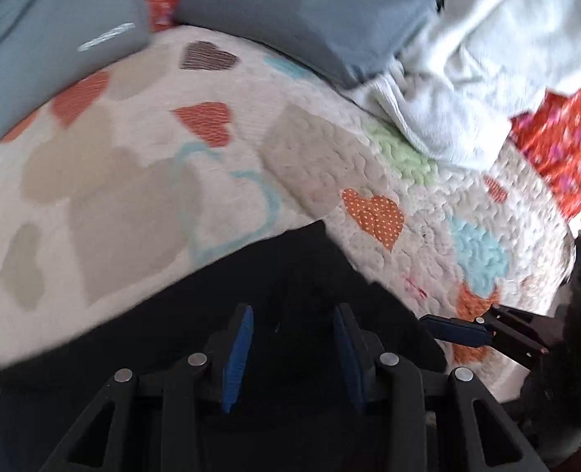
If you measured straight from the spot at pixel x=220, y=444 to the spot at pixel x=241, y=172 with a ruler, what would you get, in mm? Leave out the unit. 193
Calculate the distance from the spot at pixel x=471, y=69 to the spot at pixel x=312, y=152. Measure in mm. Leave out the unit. 256
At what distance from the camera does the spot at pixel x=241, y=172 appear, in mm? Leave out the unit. 195
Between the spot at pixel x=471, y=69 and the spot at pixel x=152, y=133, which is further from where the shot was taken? spot at pixel x=471, y=69
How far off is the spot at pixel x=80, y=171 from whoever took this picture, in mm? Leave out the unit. 156
